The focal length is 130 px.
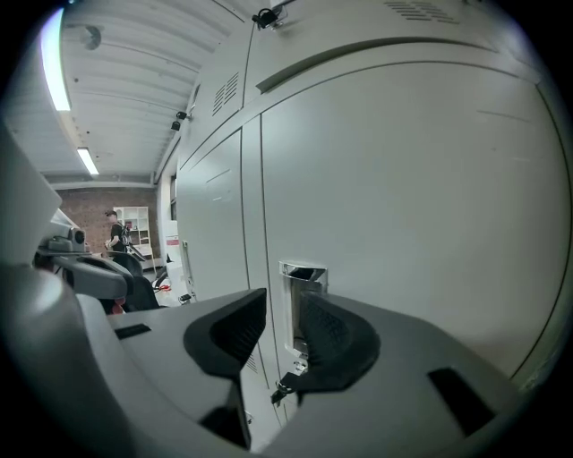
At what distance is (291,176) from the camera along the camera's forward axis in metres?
0.101

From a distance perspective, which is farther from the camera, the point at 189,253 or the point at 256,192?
the point at 189,253

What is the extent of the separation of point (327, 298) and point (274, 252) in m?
0.057

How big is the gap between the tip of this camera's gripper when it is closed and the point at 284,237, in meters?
0.044

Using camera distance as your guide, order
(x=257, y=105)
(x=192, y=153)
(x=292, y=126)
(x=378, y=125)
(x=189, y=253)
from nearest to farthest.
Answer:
1. (x=378, y=125)
2. (x=292, y=126)
3. (x=257, y=105)
4. (x=192, y=153)
5. (x=189, y=253)

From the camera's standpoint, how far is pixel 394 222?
64mm

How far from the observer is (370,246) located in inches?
2.88

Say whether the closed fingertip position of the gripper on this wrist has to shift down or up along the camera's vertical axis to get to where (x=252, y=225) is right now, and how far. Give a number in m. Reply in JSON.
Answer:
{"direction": "up", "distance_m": 0.053}

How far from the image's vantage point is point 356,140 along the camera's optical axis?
7.1cm

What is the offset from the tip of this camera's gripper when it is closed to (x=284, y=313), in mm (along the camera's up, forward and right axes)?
(-31, 10, 6)

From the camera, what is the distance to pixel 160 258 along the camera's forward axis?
2.921 metres

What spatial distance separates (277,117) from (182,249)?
0.346m

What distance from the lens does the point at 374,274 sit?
2.83 inches

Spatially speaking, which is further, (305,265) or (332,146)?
(305,265)

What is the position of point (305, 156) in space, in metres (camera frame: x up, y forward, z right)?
(0.052, 0.093, 0.015)

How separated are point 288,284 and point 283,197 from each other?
0.261 ft

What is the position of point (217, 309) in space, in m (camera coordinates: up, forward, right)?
(-0.046, 0.063, -0.037)

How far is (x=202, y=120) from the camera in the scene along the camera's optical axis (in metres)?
0.201

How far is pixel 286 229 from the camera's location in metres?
0.107

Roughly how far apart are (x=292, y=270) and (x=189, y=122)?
42.4cm

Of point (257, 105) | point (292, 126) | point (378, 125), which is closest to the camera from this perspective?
point (378, 125)

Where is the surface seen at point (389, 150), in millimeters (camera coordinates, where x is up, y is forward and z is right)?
(44, 61, 61)

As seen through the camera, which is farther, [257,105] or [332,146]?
[257,105]

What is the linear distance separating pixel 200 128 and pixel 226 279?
11.13 inches

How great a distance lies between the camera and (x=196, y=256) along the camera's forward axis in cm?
22.9

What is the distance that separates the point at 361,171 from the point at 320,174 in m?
0.027

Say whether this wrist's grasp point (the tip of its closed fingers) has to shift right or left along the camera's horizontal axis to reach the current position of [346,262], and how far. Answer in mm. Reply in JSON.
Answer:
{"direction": "right", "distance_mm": 47}
